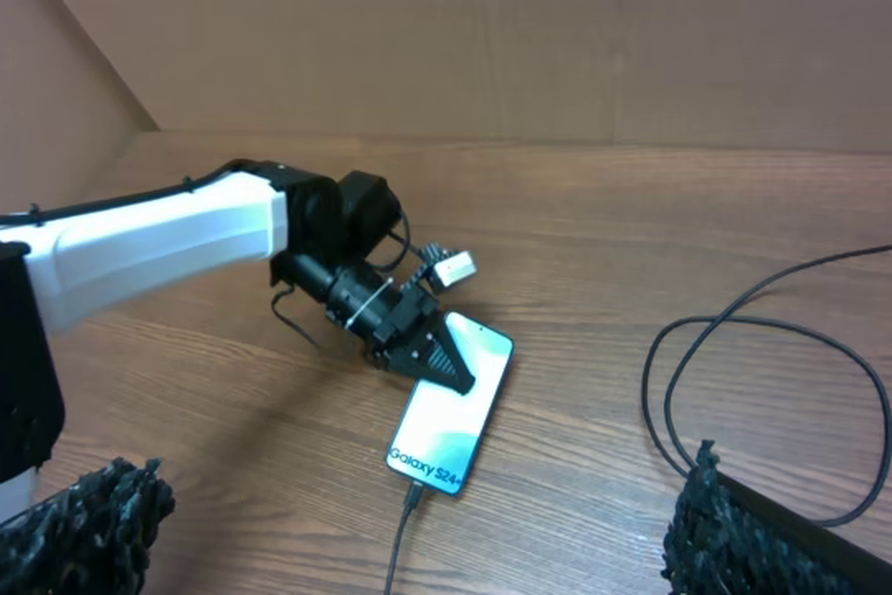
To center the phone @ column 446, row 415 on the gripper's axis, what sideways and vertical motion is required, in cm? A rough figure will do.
Right: 2 cm and down: 23 cm.
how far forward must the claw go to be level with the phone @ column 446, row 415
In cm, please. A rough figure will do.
Roughly 33 cm.
